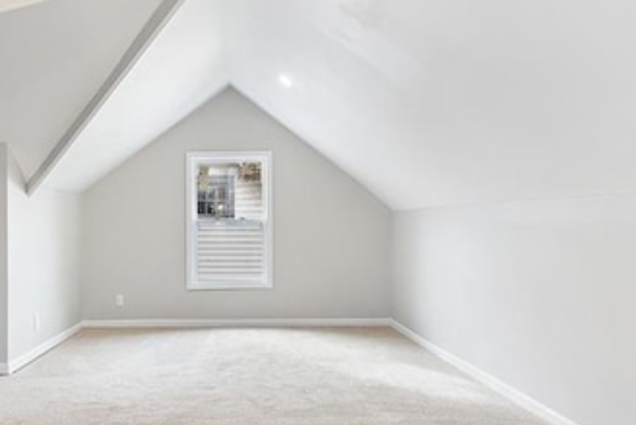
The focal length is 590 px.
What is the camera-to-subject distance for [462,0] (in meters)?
2.29

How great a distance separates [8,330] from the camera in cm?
400

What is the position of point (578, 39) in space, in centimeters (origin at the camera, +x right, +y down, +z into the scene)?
(83, -55, 208)

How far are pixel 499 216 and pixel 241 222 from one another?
3144 mm

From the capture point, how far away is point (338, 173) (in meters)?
6.48

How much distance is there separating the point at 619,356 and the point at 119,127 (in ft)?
12.5

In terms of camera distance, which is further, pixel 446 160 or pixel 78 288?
pixel 78 288

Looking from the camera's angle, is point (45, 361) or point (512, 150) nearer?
point (512, 150)

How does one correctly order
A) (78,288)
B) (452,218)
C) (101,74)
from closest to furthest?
(101,74) < (452,218) < (78,288)

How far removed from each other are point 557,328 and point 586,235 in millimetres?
543

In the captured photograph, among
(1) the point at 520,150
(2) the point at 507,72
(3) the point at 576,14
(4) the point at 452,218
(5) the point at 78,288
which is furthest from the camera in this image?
(5) the point at 78,288

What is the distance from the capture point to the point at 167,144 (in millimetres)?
6240

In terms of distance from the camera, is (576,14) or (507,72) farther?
(507,72)

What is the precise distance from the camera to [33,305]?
4569 mm

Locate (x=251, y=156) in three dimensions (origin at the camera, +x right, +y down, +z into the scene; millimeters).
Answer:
(-739, -598, 6370)

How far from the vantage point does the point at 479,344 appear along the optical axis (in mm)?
4231

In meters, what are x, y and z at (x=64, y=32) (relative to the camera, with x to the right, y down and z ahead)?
(-1.41, -1.00, 3.19)

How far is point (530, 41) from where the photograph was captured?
225 centimetres

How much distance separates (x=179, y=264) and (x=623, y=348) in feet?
14.7

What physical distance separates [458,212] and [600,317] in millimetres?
1784

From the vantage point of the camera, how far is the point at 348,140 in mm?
5071

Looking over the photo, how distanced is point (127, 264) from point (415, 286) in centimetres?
298

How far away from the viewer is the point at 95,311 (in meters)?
6.04
